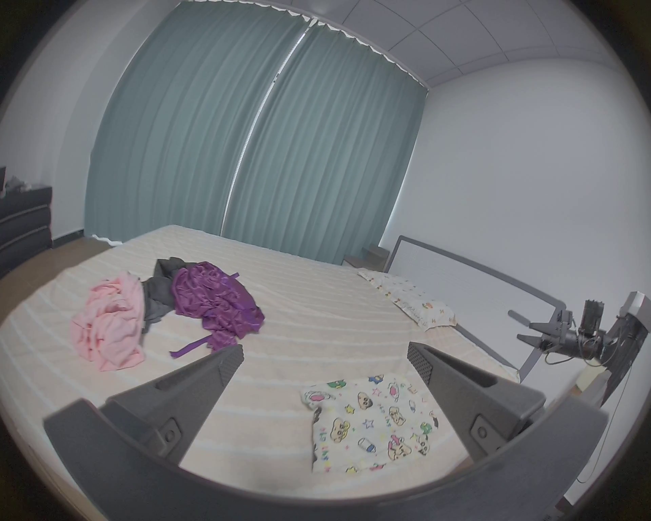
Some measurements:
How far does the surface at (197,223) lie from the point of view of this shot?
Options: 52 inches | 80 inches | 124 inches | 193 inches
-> 52 inches
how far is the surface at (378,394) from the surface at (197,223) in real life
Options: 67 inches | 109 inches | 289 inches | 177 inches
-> 67 inches
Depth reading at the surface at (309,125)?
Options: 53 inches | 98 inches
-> 53 inches
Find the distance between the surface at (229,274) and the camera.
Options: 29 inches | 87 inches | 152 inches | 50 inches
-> 29 inches
